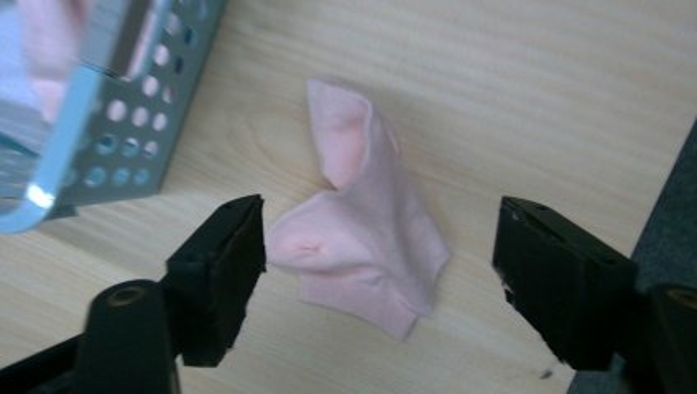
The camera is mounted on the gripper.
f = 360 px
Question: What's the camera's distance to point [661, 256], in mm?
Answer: 789

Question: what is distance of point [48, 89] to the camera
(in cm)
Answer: 19.0

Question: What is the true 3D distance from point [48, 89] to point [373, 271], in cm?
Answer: 20.1

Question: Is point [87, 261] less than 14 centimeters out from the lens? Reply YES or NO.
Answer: NO

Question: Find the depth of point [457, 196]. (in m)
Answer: 0.190

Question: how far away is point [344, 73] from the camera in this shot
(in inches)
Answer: 7.6

